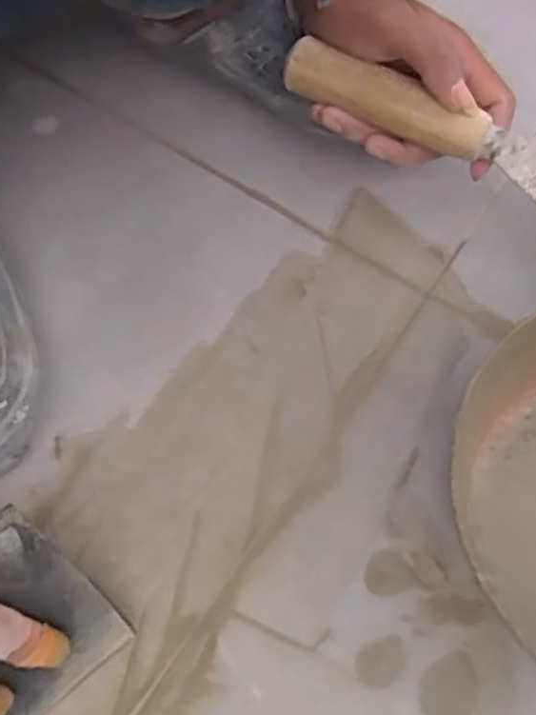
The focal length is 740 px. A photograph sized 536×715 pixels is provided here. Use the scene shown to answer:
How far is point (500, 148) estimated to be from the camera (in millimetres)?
393

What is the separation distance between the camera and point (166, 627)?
1.187 ft

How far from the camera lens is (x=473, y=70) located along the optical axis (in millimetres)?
395

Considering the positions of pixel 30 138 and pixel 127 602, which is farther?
pixel 30 138

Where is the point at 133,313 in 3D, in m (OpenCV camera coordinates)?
(-0.077, -0.026, 0.435)

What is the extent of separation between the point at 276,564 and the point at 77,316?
18.1 cm

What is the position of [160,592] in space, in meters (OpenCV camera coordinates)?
(-0.051, 0.112, 0.369)

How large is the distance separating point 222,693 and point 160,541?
0.247ft

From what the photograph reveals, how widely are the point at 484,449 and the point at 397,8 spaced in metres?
0.239

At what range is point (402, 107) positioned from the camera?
395mm

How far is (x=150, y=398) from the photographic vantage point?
1.344ft

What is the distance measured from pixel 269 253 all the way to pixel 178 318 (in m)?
0.067

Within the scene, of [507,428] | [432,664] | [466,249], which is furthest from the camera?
[466,249]

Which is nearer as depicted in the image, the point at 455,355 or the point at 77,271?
the point at 455,355

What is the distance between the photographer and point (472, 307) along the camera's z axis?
1.374ft

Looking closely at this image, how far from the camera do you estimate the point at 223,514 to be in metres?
0.382

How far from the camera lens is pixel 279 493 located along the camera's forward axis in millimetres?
385

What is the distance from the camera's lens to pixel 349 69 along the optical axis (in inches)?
15.75

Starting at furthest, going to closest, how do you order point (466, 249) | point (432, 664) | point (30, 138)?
point (30, 138), point (466, 249), point (432, 664)

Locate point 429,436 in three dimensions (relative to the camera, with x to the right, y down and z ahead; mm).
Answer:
(86, 42, 389)

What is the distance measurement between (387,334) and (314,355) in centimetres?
4.4

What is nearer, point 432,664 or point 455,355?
point 432,664

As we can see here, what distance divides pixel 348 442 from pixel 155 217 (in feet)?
0.616
